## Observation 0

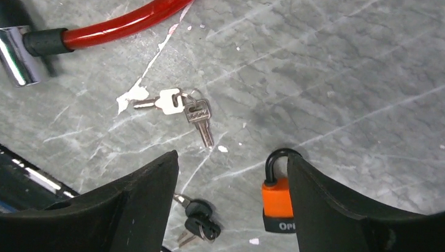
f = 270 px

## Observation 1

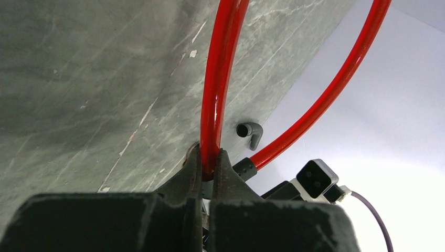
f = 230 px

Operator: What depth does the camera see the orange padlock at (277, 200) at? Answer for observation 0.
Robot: About 211 millimeters
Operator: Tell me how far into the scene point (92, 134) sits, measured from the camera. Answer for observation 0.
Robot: About 235 millimeters
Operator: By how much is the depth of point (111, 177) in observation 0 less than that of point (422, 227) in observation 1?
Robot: 385 millimeters
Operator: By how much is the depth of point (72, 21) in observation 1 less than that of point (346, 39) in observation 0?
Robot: 94 millimeters
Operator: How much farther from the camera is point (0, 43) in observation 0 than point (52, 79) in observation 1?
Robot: 100 millimeters
